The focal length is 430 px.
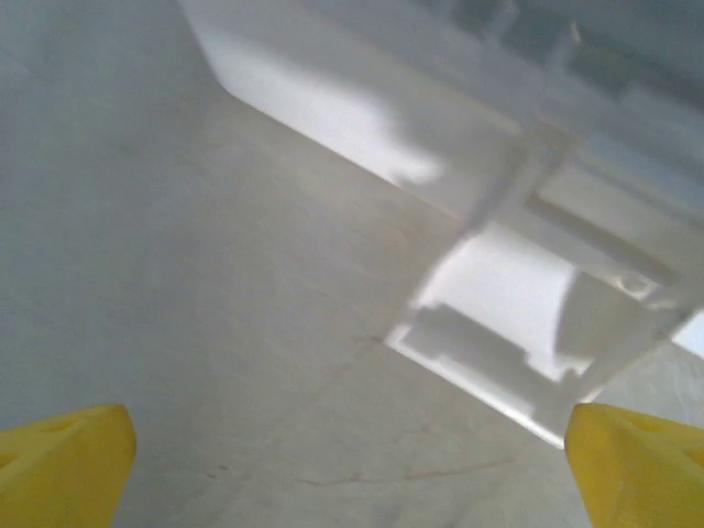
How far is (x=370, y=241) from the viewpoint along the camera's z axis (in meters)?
0.14

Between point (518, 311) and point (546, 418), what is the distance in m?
0.03

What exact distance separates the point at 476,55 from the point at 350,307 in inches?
3.22

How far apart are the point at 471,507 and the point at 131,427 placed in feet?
0.30

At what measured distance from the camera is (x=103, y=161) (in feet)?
0.47

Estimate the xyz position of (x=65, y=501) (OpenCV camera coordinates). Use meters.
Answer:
(-0.047, 0.040, 0.072)

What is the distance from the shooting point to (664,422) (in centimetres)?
7.9

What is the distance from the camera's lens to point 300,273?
135mm

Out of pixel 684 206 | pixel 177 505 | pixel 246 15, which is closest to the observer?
pixel 684 206

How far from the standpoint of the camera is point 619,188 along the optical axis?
0.07 meters

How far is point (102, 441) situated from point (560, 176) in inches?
3.88

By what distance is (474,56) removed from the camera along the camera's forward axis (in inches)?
2.68

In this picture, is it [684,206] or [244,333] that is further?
[244,333]

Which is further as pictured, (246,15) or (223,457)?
(223,457)

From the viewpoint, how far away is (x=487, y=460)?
0.400 feet

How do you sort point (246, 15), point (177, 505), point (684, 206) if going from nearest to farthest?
point (684, 206), point (246, 15), point (177, 505)

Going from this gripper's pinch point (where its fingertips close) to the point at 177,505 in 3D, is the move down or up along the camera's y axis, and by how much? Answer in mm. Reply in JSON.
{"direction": "down", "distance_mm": 31}

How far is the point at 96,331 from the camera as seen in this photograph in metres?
0.13

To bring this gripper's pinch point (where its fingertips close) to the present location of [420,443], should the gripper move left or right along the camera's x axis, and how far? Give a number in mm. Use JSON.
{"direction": "right", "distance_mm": 21}

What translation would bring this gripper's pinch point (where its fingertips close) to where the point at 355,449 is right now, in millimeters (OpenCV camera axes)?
(2, 17, 30)

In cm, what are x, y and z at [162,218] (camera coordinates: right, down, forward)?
(-5.9, -1.5, 13.9)

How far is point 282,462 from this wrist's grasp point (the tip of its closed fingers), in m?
0.04

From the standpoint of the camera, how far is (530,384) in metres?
0.13

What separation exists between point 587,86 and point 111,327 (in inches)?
5.28

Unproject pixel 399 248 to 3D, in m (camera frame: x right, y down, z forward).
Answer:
(0.017, -0.006, 0.137)
